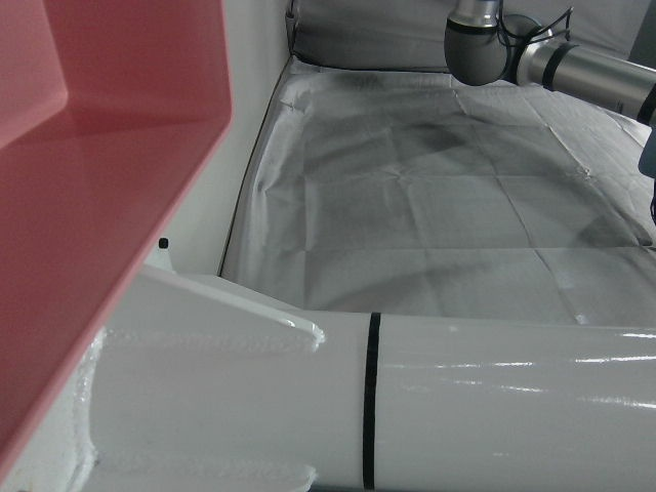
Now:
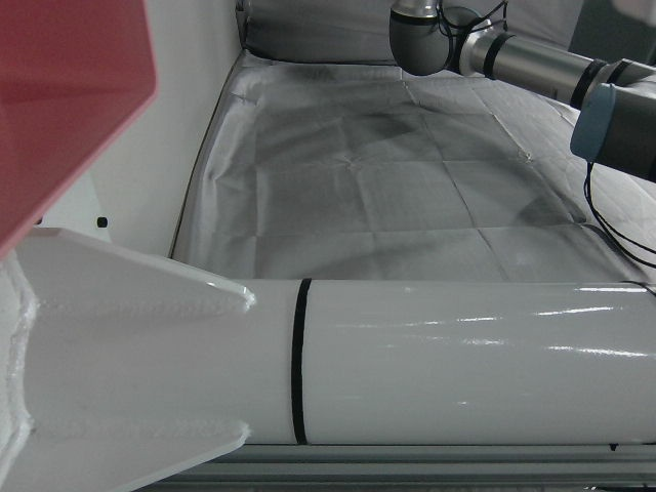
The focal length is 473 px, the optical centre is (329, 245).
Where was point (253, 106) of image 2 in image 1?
[301, 114]
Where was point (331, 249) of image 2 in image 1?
[382, 266]
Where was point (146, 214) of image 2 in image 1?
[200, 229]
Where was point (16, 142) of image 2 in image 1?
[100, 180]
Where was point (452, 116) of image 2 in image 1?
[505, 127]
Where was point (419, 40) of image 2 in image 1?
[476, 50]
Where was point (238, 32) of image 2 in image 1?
[287, 38]
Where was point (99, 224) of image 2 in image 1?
[161, 246]
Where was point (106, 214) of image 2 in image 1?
[167, 235]
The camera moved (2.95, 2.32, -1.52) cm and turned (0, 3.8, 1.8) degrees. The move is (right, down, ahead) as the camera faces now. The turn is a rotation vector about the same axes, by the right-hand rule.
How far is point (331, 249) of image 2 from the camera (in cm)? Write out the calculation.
Match in image 1: (382, 266)
Lens distortion: small
With the camera's turn undone = (382, 266) rotated by (0, -3.8, -1.8) degrees = (351, 265)
Disparity in x = 351 - 331 = 20 px
Pixels from centre = 351 - 329 = 22 px
Depth = (focal length * move right - pixels from centre * move ahead) / disparity = (473 * 2.95 - 22 * (-1.52)) / 20 = (1395.35 - (-33.44)) / 20 = 1428.79 / 20 = 71.4 cm
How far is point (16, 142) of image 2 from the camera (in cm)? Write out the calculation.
Match in image 1: (100, 180)
Lens distortion: small
With the camera's turn undone = (100, 180) rotated by (0, -3.8, -1.8) degrees = (58, 186)
Disparity in y = 186 - 142 = 44 px
Pixels from centre = 186 - 245 = -59 px
Depth = (focal length * move down - pixels from centre * move ahead) / disparity = (473 * 2.32 - (-59) * (-1.52)) / 44 = (1097.36 - 89.68) / 44 = 1007.68 / 44 = 22.9 cm
